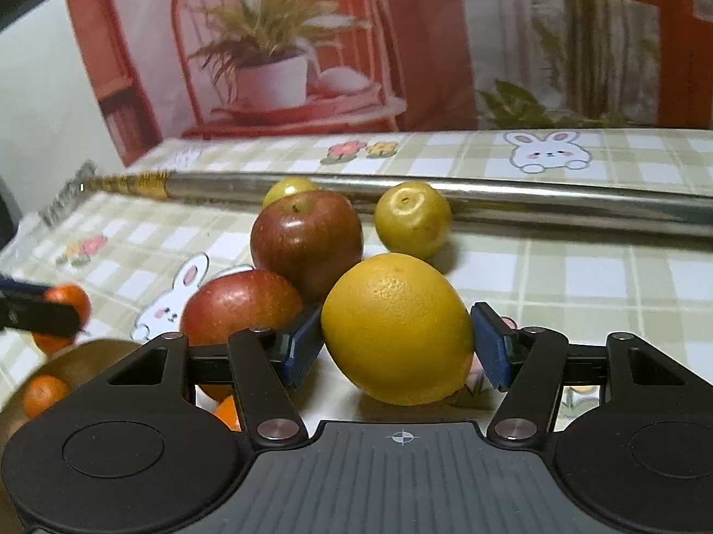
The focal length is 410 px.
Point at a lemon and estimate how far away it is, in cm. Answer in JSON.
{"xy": [396, 325], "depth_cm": 11.9}
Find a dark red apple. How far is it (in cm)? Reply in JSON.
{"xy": [307, 237], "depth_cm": 21.1}
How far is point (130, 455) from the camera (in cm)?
4.2
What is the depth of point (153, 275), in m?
0.287
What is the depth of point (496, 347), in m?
0.101
